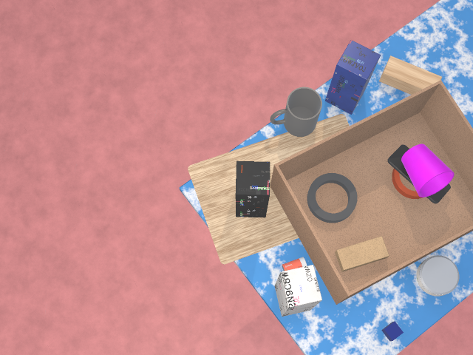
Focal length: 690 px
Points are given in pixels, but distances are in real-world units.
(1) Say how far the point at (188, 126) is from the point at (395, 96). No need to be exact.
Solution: around 3 ft
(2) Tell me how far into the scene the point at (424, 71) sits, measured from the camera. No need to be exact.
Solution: around 5 ft
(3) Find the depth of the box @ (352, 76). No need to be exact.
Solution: around 5 ft
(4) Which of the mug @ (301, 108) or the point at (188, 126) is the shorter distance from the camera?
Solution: the mug @ (301, 108)
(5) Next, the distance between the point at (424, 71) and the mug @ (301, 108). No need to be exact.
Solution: around 1 ft
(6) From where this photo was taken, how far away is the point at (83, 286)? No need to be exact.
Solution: around 8 ft
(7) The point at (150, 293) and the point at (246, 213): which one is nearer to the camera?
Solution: the point at (246, 213)
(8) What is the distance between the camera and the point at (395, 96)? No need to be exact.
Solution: around 5 ft
